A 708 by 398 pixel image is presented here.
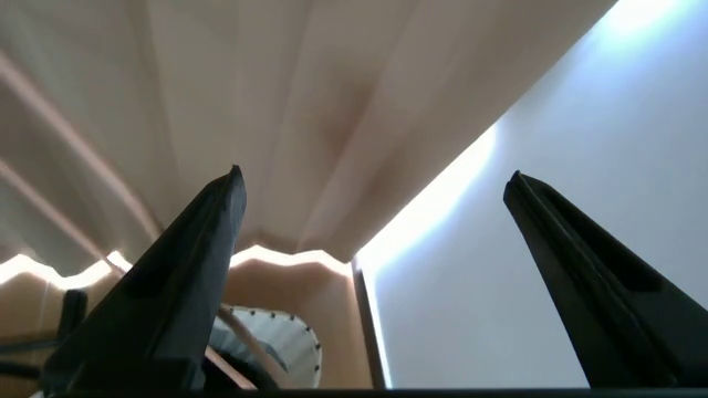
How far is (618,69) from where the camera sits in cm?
45.8

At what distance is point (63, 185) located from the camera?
60.5 centimetres

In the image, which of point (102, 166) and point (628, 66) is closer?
point (628, 66)

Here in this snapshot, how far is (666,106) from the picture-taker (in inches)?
16.62

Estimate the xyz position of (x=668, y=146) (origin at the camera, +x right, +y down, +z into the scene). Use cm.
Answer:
(37.8, -6.4, 42.2)

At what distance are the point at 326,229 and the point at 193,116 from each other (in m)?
0.530

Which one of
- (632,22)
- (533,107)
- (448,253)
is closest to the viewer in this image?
(632,22)

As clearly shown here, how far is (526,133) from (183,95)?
0.527 metres

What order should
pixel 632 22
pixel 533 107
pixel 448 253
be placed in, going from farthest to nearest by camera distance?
1. pixel 448 253
2. pixel 533 107
3. pixel 632 22

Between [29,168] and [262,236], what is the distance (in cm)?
51.1

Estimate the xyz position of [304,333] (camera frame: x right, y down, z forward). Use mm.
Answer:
(-85, 238, 633)

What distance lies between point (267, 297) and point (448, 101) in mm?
794

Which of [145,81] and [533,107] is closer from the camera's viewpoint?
[145,81]

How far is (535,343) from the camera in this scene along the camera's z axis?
56.4cm

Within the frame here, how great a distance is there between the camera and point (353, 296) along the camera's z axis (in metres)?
1.172

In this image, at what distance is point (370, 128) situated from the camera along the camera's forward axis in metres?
0.616

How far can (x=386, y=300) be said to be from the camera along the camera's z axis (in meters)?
1.003

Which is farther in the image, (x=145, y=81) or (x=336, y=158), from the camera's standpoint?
(x=336, y=158)

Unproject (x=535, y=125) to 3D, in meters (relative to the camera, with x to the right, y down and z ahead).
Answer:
(0.292, -0.118, 0.567)

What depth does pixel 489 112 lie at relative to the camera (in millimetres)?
602

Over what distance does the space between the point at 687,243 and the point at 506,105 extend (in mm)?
307

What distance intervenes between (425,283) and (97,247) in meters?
0.780

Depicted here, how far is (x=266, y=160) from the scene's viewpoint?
0.655 meters
